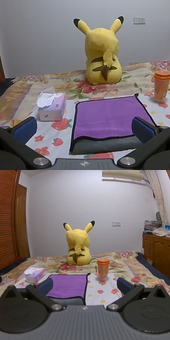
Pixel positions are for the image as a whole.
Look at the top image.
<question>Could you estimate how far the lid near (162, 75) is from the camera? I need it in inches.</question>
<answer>around 22.1 in</answer>
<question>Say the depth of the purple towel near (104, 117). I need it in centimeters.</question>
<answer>around 54.5 cm</answer>
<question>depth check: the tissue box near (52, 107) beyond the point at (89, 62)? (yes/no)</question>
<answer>no</answer>
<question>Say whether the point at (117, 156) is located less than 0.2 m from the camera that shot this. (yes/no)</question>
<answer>no</answer>
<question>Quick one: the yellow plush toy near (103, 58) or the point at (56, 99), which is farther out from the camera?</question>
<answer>the yellow plush toy near (103, 58)</answer>
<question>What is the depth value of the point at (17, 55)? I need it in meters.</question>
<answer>around 1.841 m</answer>
